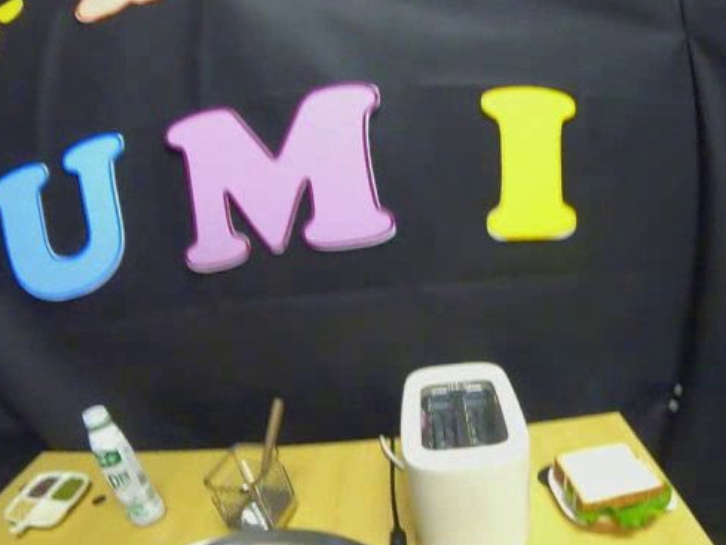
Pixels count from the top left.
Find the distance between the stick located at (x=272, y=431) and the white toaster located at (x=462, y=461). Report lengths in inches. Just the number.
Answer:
11.3
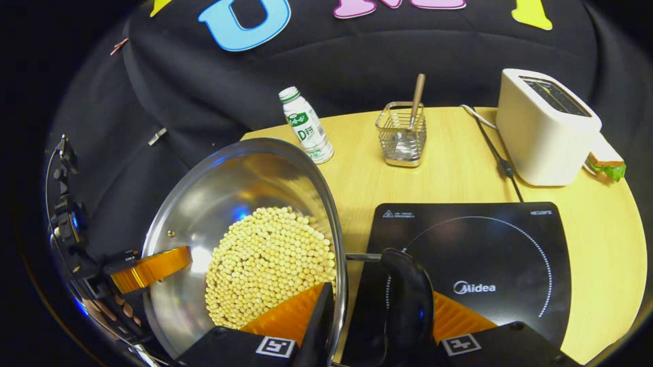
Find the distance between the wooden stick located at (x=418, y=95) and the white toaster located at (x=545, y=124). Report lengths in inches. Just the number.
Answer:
9.4
